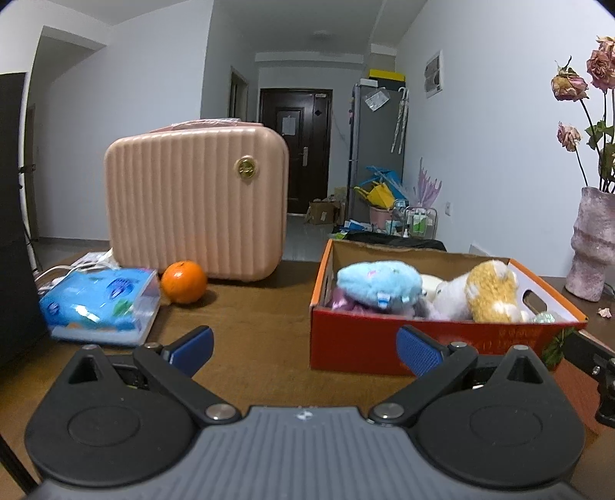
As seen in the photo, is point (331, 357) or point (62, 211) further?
point (62, 211)

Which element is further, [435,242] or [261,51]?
[261,51]

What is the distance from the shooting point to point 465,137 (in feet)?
4.67

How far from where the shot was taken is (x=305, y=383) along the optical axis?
24.8cm

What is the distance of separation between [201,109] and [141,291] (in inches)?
101.40

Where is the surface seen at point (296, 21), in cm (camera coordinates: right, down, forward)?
(-11.5, -286.8, 262.2)

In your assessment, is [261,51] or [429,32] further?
[261,51]

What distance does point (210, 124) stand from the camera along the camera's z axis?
16.89 inches

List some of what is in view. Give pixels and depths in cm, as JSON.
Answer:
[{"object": "orange-red cardboard box", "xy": [358, 346], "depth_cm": 24.7}, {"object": "blue tissue pack", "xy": [102, 304], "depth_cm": 25.0}, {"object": "light blue plush", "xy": [379, 283], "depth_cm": 26.0}, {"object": "pink ribbed case", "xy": [196, 204], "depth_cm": 39.0}, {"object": "yellow plush", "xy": [492, 296], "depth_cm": 24.8}]

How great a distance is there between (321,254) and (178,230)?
2.63 metres

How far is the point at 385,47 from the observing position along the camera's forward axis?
2.86 m

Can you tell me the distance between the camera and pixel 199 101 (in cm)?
223.5

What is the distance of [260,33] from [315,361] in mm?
4183

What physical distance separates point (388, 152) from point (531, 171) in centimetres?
205.3

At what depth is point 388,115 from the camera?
2.63 meters

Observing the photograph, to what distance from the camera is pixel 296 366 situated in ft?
0.89

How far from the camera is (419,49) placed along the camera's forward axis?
1997 mm

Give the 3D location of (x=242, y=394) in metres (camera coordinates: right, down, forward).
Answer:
(-0.056, 0.120, 0.229)
